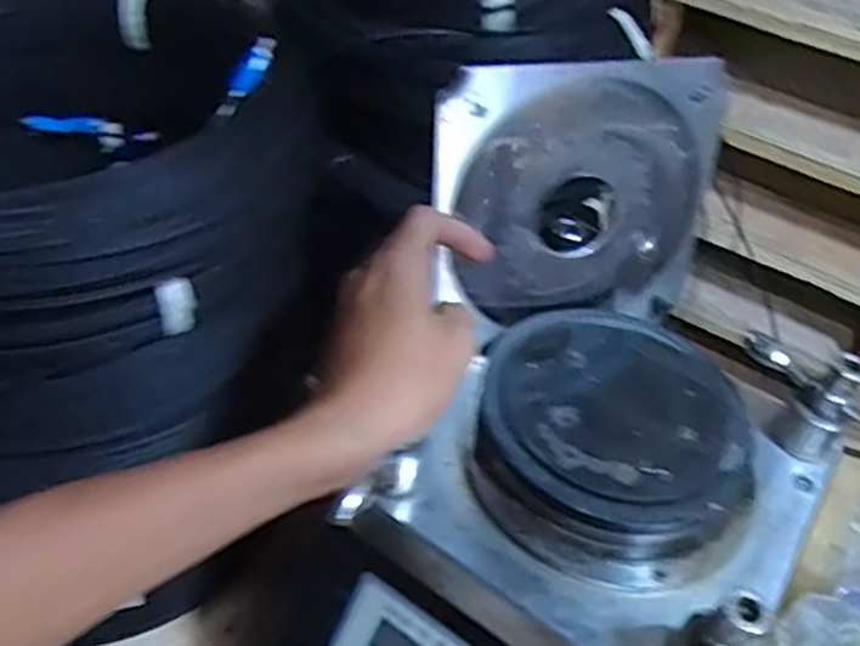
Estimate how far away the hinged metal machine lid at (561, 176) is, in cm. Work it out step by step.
Edge pixels: (432, 173), (713, 173)
True span ≈ 16.3 cm
Apparent span = 713 - 432 = 281 px
Focal length ≈ 800 px
Depth = focal length × true span / apparent span = 800 × 16.3 / 281 = 46.4 cm
